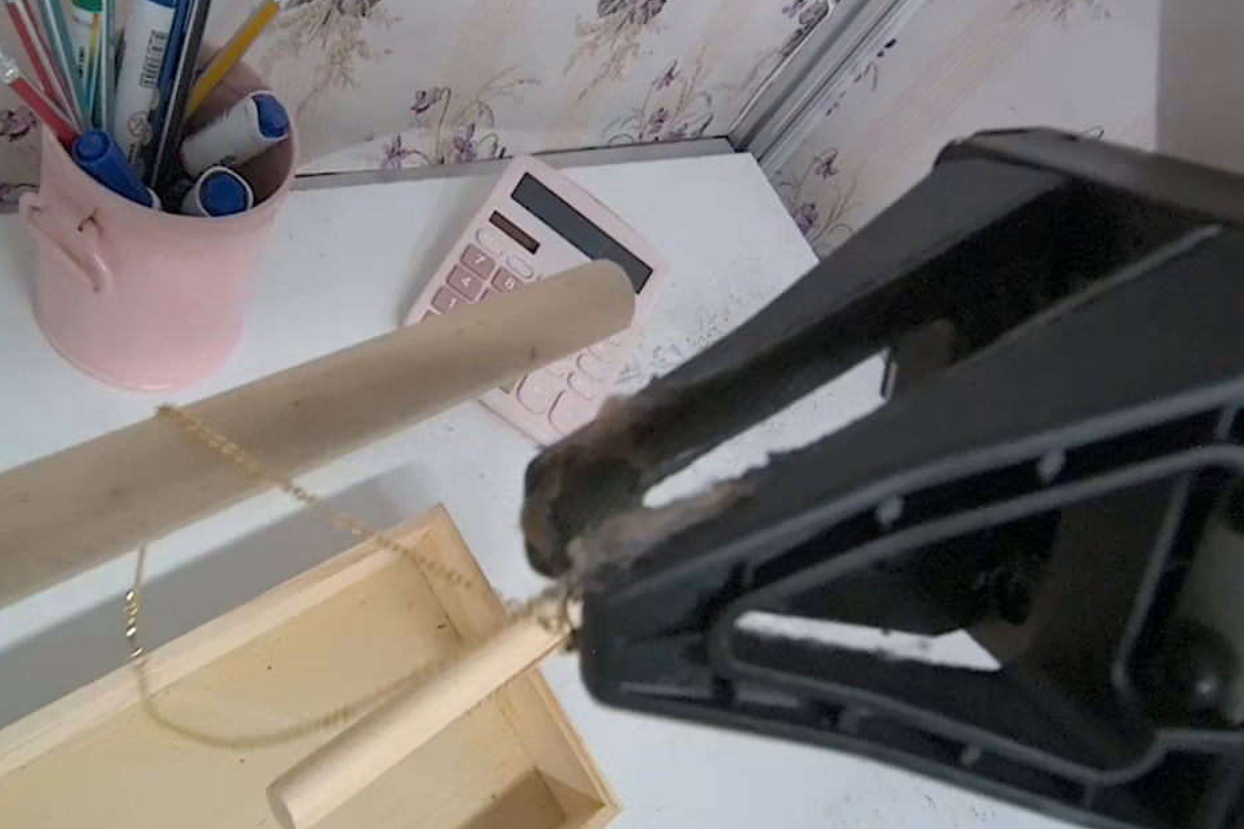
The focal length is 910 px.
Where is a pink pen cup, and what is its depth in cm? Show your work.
Pixel: (147, 277)
Endpoints: (36, 263), (259, 259)
Apparent span = √((259 − 36)² + (263 − 259)²) = 223 px
Real span ≈ 8.7 cm
Distance = focal length × real span / apparent span = 910 × 8.7 / 223 = 35.5 cm
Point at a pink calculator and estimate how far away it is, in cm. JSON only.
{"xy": [540, 227], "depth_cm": 54.4}
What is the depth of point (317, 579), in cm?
37.5
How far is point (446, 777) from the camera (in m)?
0.394
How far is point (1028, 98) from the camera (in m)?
0.643
